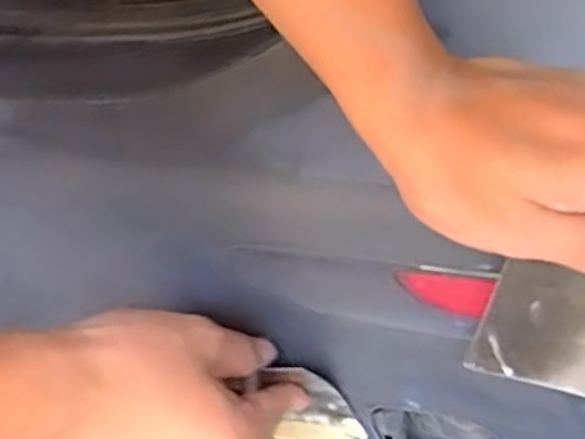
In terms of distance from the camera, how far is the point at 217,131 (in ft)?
1.28

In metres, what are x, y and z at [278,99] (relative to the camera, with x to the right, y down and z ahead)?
(-0.006, -0.055, 0.382)

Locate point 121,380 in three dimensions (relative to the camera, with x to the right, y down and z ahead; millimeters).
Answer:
(-66, 63, 322)

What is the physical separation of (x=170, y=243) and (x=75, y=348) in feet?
0.31

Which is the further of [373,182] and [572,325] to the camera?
[373,182]

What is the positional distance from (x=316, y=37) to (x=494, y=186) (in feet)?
0.28

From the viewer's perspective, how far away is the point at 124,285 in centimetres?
41.9

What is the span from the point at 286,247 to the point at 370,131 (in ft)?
0.29

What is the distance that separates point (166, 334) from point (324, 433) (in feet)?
0.49

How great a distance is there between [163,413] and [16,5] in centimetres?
27.1

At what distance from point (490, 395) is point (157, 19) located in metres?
0.27

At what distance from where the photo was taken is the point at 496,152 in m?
0.30

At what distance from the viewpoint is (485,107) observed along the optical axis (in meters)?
0.30

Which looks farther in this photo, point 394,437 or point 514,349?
point 394,437

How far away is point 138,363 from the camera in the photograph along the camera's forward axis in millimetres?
327

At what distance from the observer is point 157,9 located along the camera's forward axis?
18.06 inches

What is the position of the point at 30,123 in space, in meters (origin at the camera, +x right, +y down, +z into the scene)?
(-0.128, -0.046, 0.419)

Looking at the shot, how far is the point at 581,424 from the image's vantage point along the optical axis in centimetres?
40.1

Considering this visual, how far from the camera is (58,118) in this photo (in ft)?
1.35

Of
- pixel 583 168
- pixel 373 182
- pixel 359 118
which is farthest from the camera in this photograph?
pixel 373 182

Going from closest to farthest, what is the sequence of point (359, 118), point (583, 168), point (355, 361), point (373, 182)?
point (583, 168)
point (359, 118)
point (373, 182)
point (355, 361)

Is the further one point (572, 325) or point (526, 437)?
point (526, 437)

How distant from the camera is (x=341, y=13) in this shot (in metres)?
0.29
